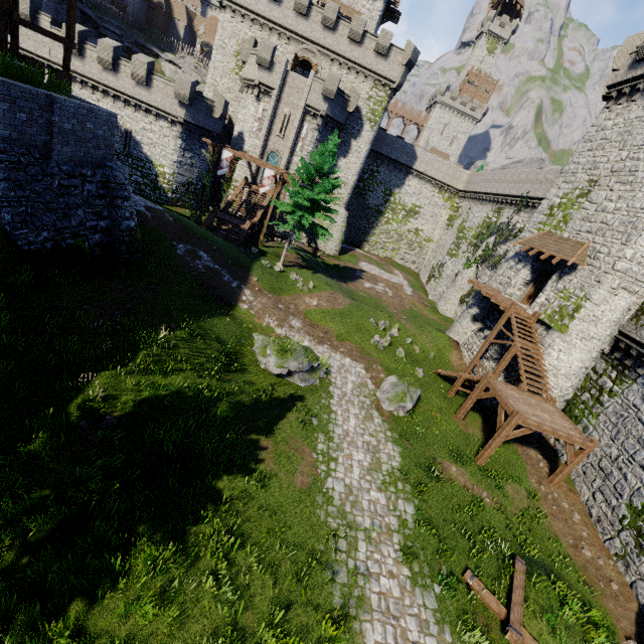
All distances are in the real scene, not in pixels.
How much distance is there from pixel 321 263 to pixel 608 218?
24.1 meters

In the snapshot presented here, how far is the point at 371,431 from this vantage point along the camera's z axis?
1468 centimetres

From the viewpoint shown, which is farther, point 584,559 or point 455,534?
point 584,559

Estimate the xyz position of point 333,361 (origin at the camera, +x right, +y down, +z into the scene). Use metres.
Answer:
(0.68, 2.33, 18.88)

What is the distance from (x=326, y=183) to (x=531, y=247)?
1563cm

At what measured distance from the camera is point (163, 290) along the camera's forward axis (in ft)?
51.3

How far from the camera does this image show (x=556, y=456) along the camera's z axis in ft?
58.1

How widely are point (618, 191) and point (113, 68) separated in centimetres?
4011

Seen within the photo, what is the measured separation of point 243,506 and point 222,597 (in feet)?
7.24

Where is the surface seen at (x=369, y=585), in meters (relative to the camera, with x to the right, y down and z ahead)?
(1.32, 7.25, 8.88)

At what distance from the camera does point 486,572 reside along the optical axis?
1055 cm

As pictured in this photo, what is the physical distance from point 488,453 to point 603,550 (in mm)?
5185

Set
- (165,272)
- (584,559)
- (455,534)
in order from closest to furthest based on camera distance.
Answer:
(455,534), (584,559), (165,272)

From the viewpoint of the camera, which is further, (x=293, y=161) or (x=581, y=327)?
(x=293, y=161)

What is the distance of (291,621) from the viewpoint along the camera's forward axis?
24.6 ft

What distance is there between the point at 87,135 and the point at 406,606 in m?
19.1

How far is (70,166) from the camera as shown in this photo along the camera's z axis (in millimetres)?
12180

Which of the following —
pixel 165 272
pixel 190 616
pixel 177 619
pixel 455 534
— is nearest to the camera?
pixel 177 619

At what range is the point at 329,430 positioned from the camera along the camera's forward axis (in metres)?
13.7

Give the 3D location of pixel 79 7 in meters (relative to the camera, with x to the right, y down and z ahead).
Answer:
(-37.81, -49.13, 50.31)

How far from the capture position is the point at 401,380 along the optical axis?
58.3 ft

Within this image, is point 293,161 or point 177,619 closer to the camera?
point 177,619

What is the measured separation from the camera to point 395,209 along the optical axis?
48.4m
